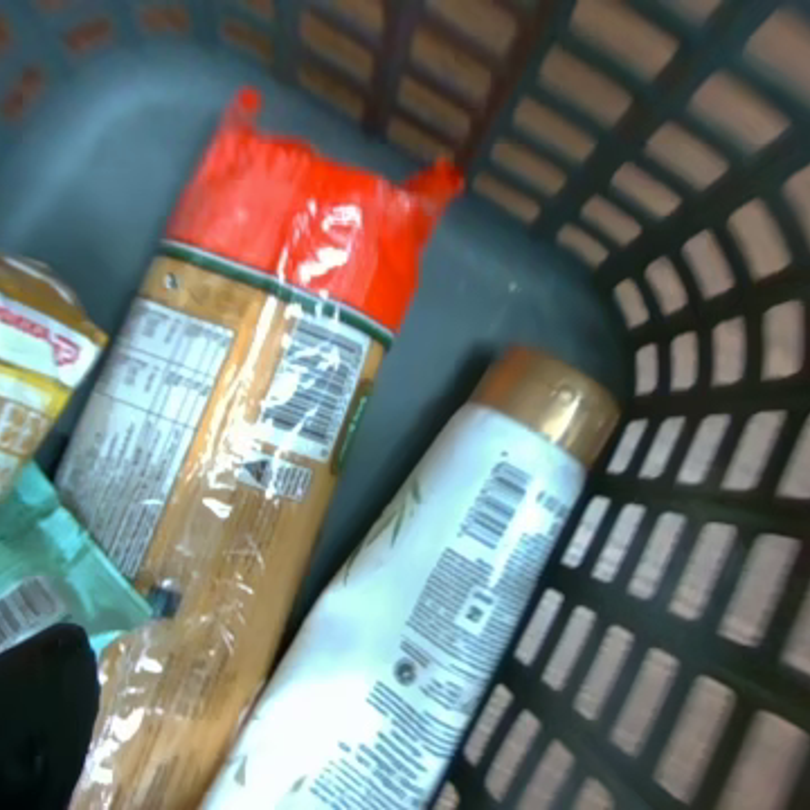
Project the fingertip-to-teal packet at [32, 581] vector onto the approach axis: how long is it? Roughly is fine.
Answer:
0.09 metres
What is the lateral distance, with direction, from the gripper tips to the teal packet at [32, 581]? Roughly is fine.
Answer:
left by 0.12 metres
